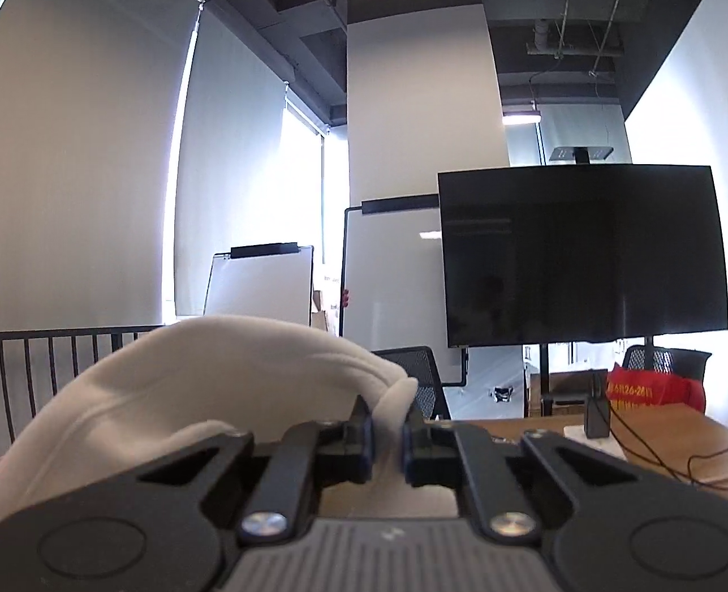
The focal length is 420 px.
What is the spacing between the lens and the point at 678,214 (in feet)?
4.055

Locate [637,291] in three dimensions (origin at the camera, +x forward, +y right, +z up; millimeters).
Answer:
(1283, 963, 23)

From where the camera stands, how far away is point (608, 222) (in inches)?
52.22

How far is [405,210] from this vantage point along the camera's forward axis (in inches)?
67.20

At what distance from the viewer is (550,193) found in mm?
1398

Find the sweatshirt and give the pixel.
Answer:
(230, 374)

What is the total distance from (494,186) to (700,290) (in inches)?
34.56

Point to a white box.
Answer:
[611, 448]

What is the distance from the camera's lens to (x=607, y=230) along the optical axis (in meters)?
1.327

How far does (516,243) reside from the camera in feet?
4.694

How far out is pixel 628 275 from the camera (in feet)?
4.255

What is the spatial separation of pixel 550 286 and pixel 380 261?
0.677m

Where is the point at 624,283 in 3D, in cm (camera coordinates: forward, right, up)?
(130.0, 91.4, 5.1)

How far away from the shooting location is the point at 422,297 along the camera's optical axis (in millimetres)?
1638
